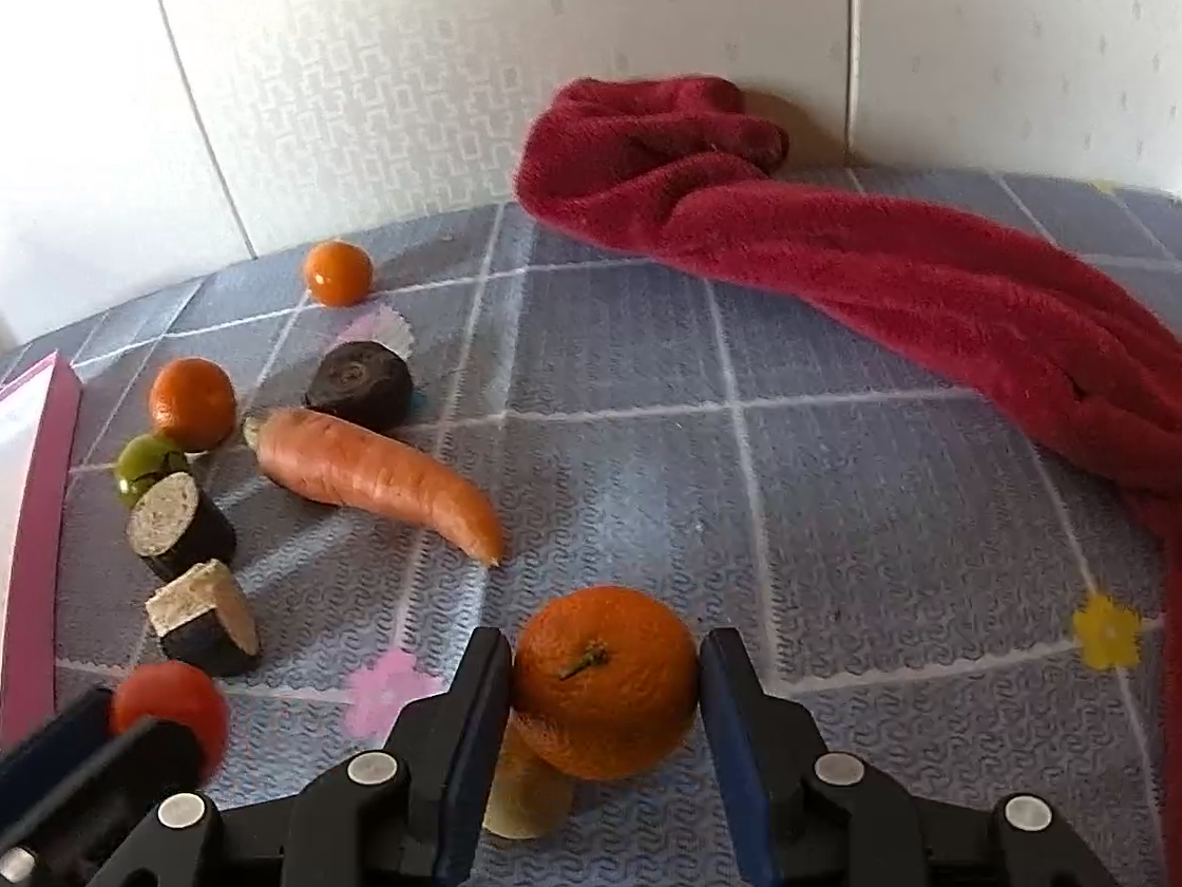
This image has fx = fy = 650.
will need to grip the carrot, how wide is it For the carrot, the width is 2.4 centimetres.
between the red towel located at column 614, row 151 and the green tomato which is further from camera Of the red towel located at column 614, row 151 and the green tomato, the one with the larger depth is the red towel.
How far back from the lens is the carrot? The camera sees the carrot at a depth of 19.6 centimetres.
